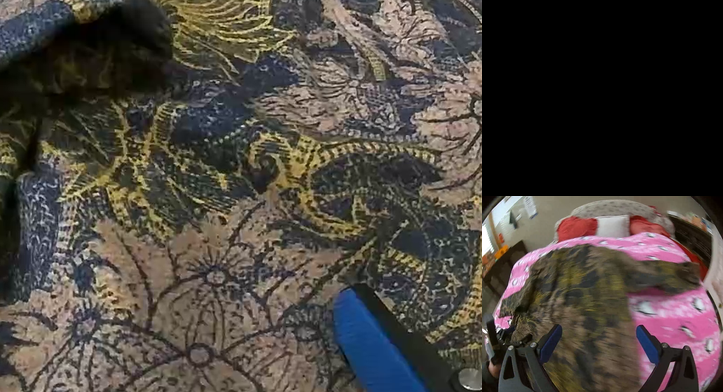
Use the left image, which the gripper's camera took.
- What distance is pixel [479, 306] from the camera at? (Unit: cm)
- about 11.7cm
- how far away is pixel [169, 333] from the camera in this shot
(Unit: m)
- about 0.094m
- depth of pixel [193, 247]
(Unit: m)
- about 0.110m
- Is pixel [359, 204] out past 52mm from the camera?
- yes
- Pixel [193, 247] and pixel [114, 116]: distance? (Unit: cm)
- about 4.6cm
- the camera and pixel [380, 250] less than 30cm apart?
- yes
